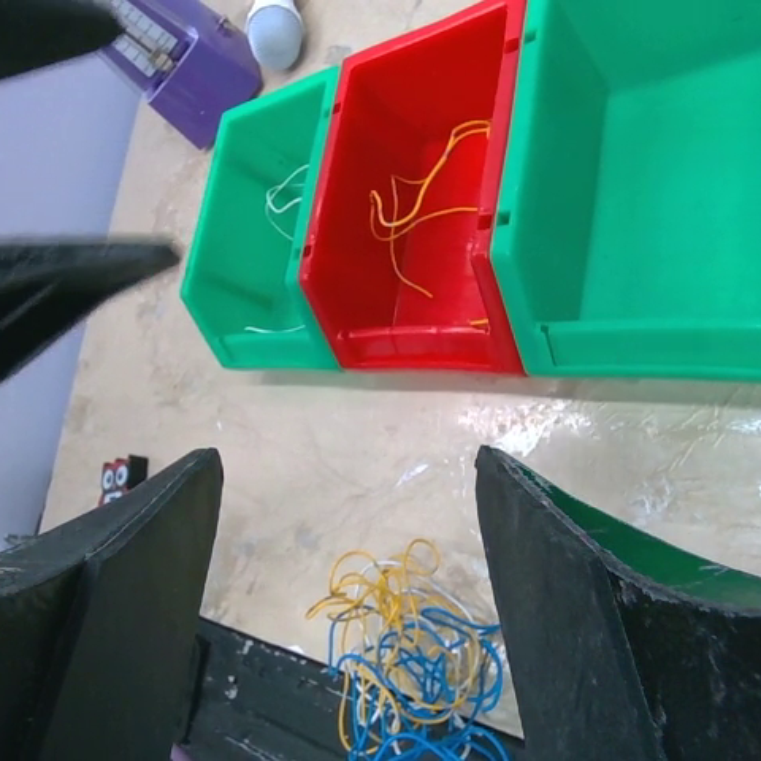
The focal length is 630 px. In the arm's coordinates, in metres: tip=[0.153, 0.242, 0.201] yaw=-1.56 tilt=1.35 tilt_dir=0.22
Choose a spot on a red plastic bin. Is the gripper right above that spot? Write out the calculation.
Red plastic bin: at (444, 75)
Going straight down, the gripper lands at: (631, 544)
Gap right in the picture ≈ -0.035 m
Gap up in the picture ≈ 0.254 m
Picture right, in the arm's axes = (cos(yaw), sin(yaw)) = (cos(-1.56), sin(-1.56)) = (0.011, -1.000)
Picture up, in the arm's axes = (-sin(yaw), cos(yaw)) = (1.000, 0.011)
Move = gap right × picture right + gap up × picture up = -0.035 × (0.011, -1.000) + 0.254 × (1.000, 0.011) = (0.254, 0.038) m
Goal = tip + move = (0.153, 0.242) + (0.254, 0.038) = (0.407, 0.280) m
Distance to move = √(0.254² + 0.038²) = 0.257 m
Lined up (within 0.02 m)? 0.257 ≥ 0.02, so no
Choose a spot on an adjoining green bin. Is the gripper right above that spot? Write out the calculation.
Adjoining green bin: at (244, 300)
Going straight down, the gripper lands at: (631, 544)
Gap right in the picture ≈ -0.226 m
Gap up in the picture ≈ 0.192 m
Picture right, in the arm's axes = (cos(yaw), sin(yaw)) = (cos(-1.56), sin(-1.56)) = (0.011, -1.000)
Picture up, in the arm's axes = (-sin(yaw), cos(yaw)) = (1.000, 0.011)
Move = gap right × picture right + gap up × picture up = -0.226 × (0.011, -1.000) + 0.192 × (1.000, 0.011) = (0.190, 0.228) m
Goal = tip + move = (0.153, 0.242) + (0.190, 0.228) = (0.343, 0.470) m
Distance to move = √(0.190² + 0.228²) = 0.297 m
Lined up (within 0.02 m)? 0.297 ≥ 0.02, so no
